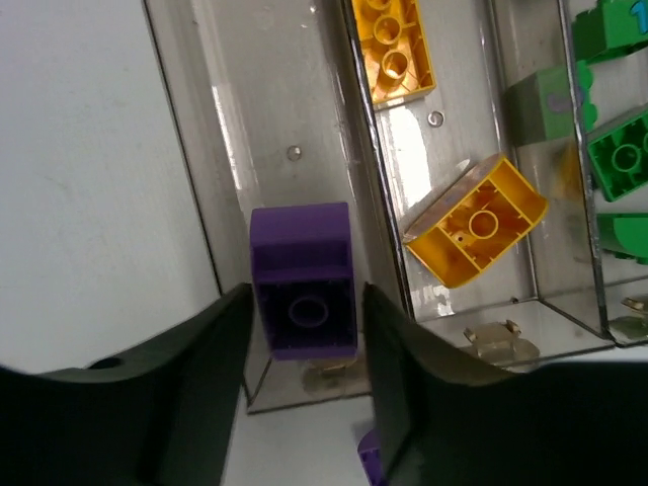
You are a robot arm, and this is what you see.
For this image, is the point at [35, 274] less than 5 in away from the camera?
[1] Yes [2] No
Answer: [2] No
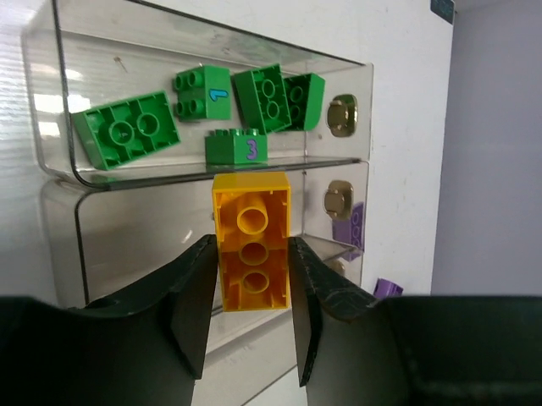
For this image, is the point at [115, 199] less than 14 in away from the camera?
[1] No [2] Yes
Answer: [2] Yes
